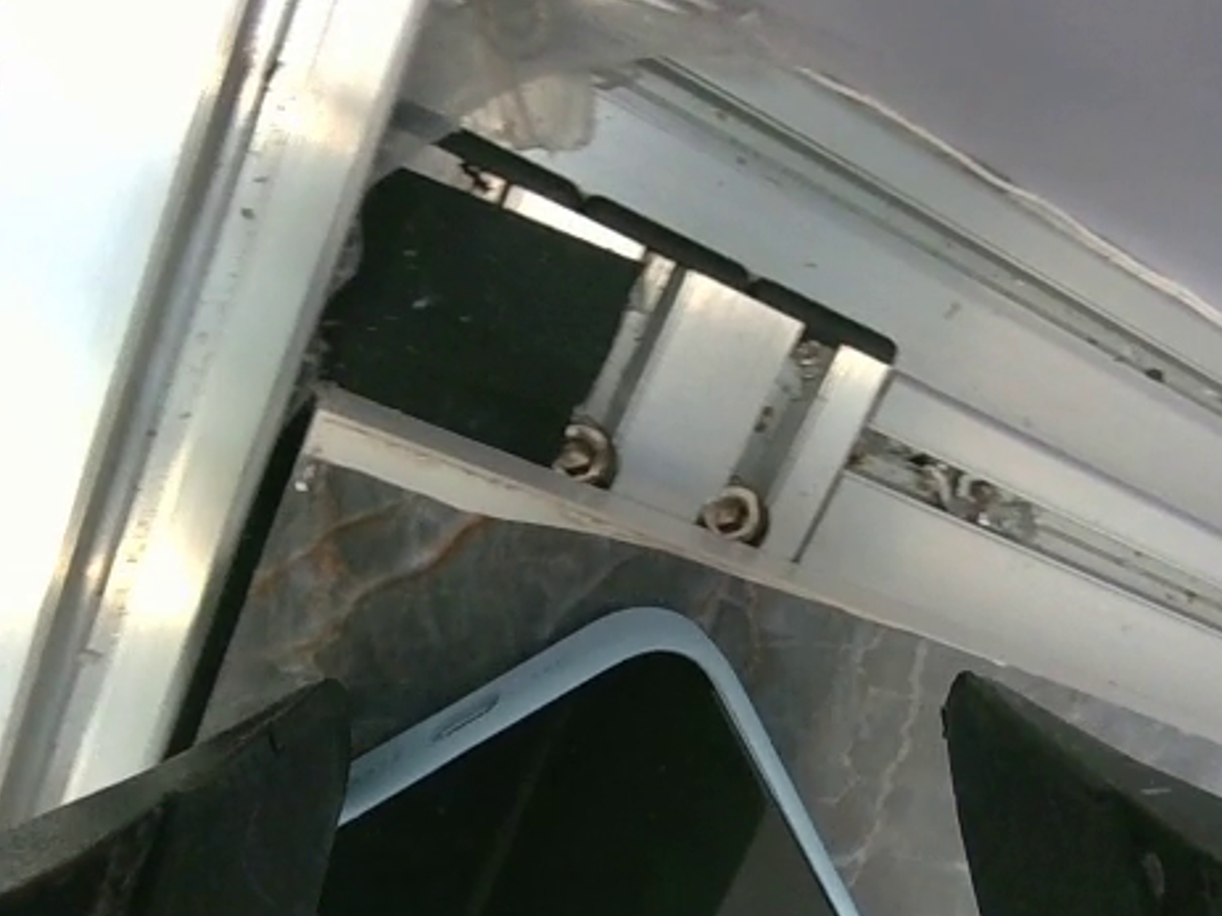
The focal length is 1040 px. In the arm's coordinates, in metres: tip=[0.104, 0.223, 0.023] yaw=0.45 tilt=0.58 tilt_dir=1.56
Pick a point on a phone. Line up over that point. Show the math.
Phone: pixel (587, 906)
Where the gripper would land: (637, 691)
Gap right in the picture ≈ -0.010 m
Gap up in the picture ≈ -0.039 m
Picture right, in the arm's axes = (cos(yaw), sin(yaw)) = (cos(0.45), sin(0.45)) = (0.900, 0.435)
Picture up, in the arm's axes = (-sin(yaw), cos(yaw)) = (-0.435, 0.900)
Move = gap right · picture right + gap up · picture up = -0.010 · (0.900, 0.435) + (-0.039) · (-0.435, 0.900) = (0.008, -0.039) m
Target = tip + move = (0.104, 0.223) + (0.008, -0.039) = (0.112, 0.184) m
Distance to move = √(0.008² + (-0.039)²) = 0.040 m
Lined up before moving (within 0.02 m)? 0.040 ≥ 0.02, so no
